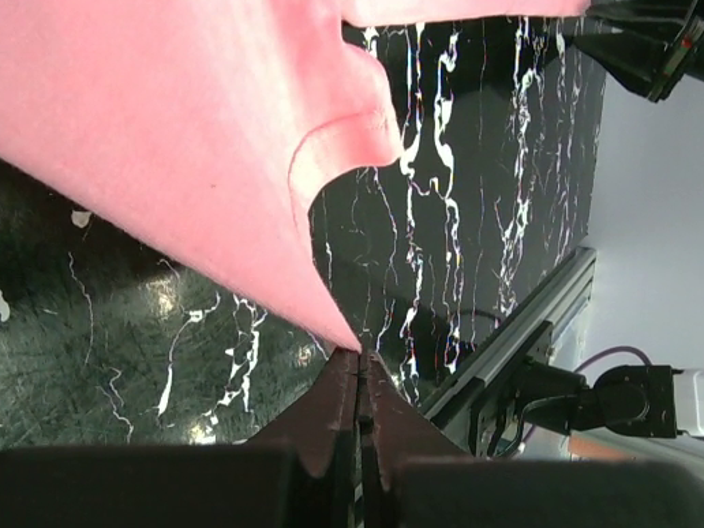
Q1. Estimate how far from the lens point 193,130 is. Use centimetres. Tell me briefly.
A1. The depth of point 193,130 is 17.4 cm.

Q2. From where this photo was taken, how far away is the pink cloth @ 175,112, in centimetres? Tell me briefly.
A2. The depth of the pink cloth @ 175,112 is 16.9 cm.

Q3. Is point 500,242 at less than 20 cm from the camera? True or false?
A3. False.

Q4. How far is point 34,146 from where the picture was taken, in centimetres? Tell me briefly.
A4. From the lens, point 34,146 is about 14.1 cm away.

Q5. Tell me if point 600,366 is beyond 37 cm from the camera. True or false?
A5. True.

